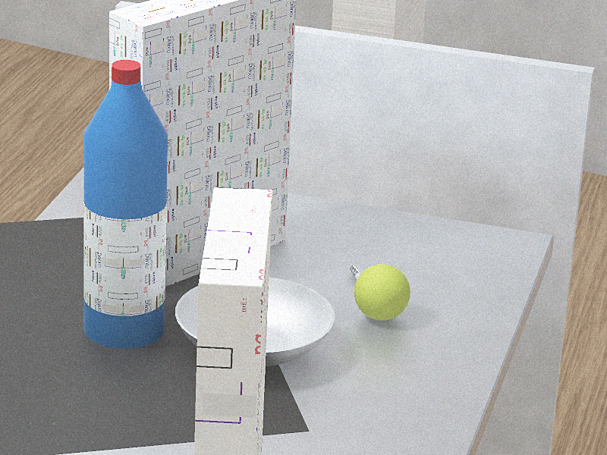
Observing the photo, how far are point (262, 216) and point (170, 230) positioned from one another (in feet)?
1.581

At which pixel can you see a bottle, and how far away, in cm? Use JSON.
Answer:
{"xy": [124, 215], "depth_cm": 218.8}

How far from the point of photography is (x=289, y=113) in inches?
95.77

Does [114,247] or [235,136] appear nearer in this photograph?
[114,247]

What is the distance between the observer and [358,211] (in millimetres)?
2590

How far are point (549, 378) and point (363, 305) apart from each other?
1.806 ft

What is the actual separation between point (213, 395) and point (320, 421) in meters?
0.342

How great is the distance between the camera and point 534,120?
2.640 metres

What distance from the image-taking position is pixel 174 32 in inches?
88.85

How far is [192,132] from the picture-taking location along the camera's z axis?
2.330 m

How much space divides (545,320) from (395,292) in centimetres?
49.9

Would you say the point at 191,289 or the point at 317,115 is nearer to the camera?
the point at 191,289

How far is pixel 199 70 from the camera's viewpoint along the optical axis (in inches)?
90.72

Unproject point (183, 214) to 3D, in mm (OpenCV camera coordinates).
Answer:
(-135, -14, 2368)

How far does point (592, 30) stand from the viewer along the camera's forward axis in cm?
455.3

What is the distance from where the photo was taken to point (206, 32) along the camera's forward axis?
229.1 centimetres

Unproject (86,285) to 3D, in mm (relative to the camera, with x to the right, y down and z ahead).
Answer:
(-234, 62, 2254)

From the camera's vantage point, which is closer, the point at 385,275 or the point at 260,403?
the point at 260,403
